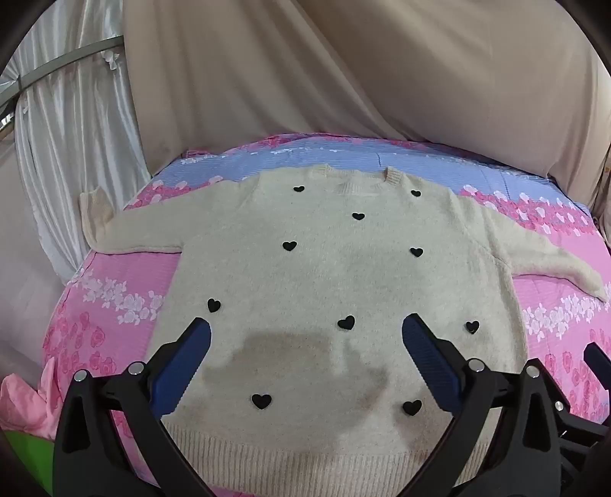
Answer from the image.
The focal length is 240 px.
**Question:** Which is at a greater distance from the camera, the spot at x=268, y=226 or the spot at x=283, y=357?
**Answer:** the spot at x=268, y=226

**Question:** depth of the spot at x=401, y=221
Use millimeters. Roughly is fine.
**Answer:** 356mm

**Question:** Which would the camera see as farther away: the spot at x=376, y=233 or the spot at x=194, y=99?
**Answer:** the spot at x=194, y=99

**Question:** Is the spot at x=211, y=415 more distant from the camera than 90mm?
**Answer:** yes

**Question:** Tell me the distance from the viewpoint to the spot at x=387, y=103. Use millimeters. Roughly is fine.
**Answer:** 486mm

